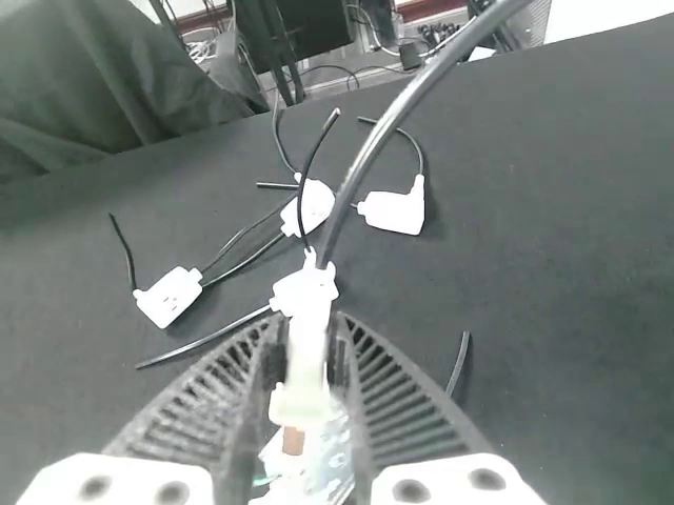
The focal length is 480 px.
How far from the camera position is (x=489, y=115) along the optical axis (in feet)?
1.433

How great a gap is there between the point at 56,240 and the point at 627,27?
0.599 meters

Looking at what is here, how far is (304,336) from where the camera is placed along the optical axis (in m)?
0.125

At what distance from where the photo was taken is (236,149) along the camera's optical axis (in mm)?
502

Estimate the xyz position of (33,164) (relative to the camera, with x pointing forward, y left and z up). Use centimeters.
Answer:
(58.2, 36.1, 9.8)

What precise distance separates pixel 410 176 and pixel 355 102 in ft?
0.374

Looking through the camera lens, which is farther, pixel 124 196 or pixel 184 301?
pixel 124 196

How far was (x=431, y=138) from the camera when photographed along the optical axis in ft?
1.447

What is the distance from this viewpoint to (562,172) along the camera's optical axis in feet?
1.275

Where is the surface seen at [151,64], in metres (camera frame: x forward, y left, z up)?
(0.543, 0.203, 0.204)

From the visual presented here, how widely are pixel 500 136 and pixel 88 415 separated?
16.53 inches

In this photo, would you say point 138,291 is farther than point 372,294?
Yes

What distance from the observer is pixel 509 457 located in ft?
0.989

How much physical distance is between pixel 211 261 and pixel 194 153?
144 mm

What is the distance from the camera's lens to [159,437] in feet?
0.278

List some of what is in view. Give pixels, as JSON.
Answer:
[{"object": "white two-prong plug", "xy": [304, 286]}]

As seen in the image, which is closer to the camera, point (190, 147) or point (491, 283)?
point (491, 283)

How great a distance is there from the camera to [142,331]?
0.420m
